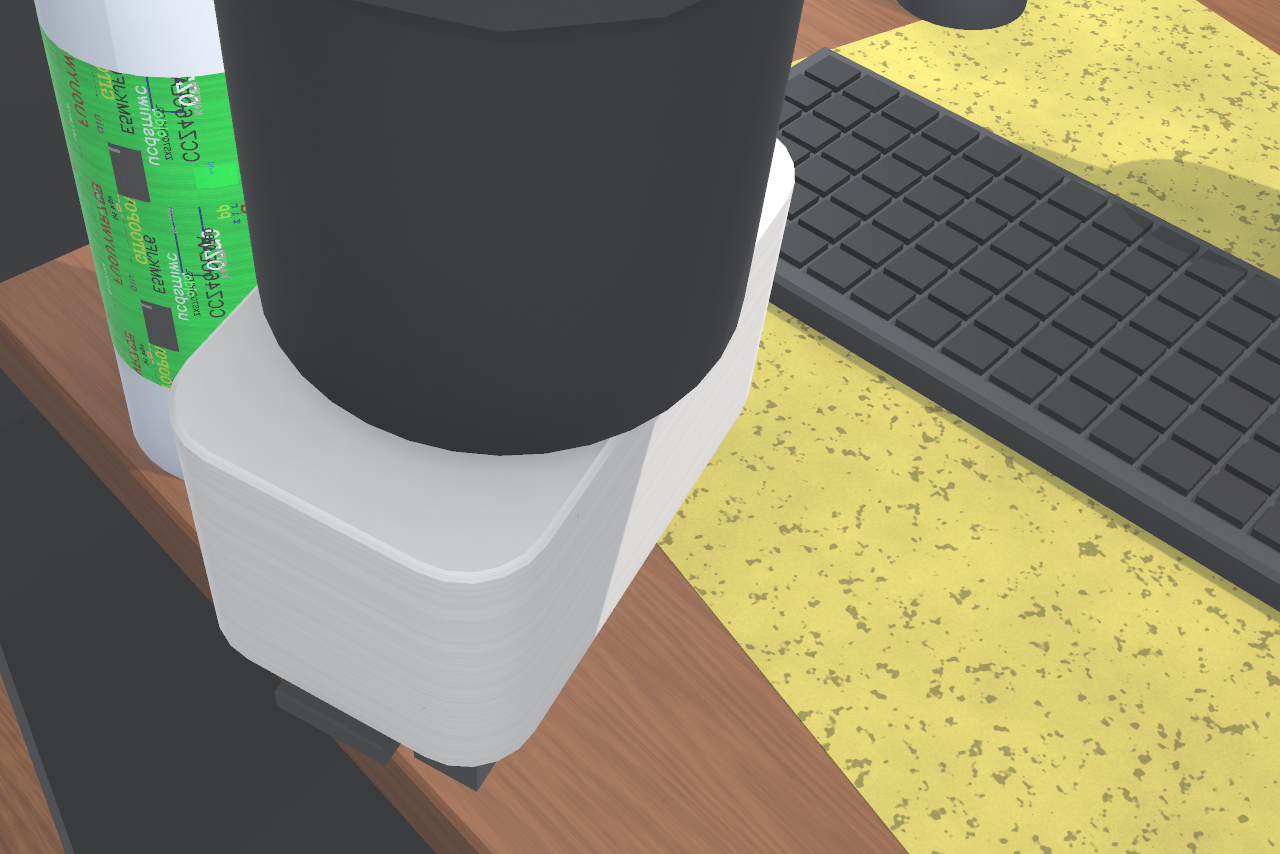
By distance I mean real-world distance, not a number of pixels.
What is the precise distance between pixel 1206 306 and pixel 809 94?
0.174m

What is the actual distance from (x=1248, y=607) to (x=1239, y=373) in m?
0.088

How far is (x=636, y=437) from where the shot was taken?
24.4 cm

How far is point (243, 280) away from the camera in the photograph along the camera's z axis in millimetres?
468

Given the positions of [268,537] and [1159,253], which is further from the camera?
[1159,253]

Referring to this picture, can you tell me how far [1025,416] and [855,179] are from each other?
12.6cm

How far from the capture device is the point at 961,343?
0.564 meters

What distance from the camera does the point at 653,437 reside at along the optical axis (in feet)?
0.832

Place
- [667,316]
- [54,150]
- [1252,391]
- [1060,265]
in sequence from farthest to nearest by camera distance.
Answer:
[54,150], [1060,265], [1252,391], [667,316]

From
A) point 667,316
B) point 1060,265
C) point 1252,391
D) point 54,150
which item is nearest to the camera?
point 667,316

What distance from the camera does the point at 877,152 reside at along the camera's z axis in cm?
63.7

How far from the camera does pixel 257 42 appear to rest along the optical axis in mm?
185

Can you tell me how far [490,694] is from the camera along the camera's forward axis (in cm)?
24.6

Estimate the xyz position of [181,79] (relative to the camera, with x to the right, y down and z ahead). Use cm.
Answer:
(-11.3, -8.6, 42.0)

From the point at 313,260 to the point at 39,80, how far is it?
491mm

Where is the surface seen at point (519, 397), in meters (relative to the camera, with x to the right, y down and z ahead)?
(-0.015, -0.004, 0.217)

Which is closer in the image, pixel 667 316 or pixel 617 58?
pixel 617 58

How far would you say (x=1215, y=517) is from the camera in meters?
0.518

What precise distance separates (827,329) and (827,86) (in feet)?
0.438

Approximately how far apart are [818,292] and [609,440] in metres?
0.358

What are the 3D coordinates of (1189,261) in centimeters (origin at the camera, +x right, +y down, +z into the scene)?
(19.6, -5.9, 60.5)

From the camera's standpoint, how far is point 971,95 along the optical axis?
0.697 metres

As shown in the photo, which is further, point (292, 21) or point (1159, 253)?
point (1159, 253)
